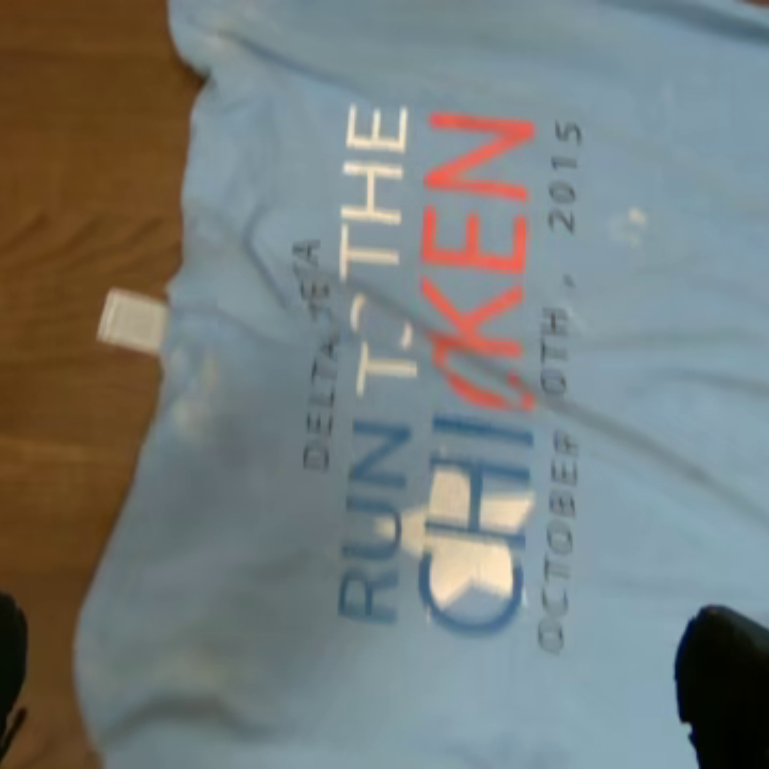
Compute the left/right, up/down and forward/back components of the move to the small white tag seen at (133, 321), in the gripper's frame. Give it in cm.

left: 12.1 cm, down: 6.2 cm, forward: 28.2 cm

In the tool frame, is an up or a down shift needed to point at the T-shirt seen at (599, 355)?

down

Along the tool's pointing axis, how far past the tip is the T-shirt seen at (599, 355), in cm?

27.9 cm

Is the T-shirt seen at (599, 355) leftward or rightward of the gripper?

right

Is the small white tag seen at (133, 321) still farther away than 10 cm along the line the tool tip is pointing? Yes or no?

yes

